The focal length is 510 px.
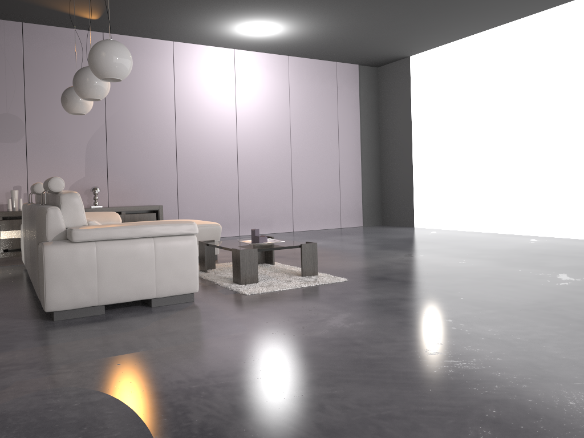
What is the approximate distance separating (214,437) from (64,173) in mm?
6116

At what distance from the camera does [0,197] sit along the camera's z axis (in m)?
6.44

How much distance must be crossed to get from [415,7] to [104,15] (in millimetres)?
3955

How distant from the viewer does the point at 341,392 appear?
180 centimetres

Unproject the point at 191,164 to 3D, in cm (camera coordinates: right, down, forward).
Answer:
(-154, -45, 771)

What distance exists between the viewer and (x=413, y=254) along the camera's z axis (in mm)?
5410

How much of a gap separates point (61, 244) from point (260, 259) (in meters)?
2.23

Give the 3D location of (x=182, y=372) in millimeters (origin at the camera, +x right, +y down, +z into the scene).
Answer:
(-444, 723, 2044)

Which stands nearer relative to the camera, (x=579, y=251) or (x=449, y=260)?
(x=449, y=260)

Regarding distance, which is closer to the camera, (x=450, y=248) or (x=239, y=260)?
(x=239, y=260)

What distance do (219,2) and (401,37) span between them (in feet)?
9.95

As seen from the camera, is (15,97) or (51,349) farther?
(15,97)

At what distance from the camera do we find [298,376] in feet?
6.45

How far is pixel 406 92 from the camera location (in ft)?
29.4

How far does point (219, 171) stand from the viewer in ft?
26.1

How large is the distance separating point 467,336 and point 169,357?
140 centimetres

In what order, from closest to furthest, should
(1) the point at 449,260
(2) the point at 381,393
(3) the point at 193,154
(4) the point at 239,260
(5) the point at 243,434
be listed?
(5) the point at 243,434, (2) the point at 381,393, (4) the point at 239,260, (1) the point at 449,260, (3) the point at 193,154

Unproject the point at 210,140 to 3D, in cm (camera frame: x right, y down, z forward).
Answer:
(-127, -84, 787)

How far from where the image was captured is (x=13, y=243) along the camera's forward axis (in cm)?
614

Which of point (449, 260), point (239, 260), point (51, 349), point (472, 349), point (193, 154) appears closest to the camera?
point (472, 349)

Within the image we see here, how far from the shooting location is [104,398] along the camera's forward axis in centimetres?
181

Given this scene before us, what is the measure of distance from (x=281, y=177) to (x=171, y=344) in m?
6.17

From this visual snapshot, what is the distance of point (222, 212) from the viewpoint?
7967 mm
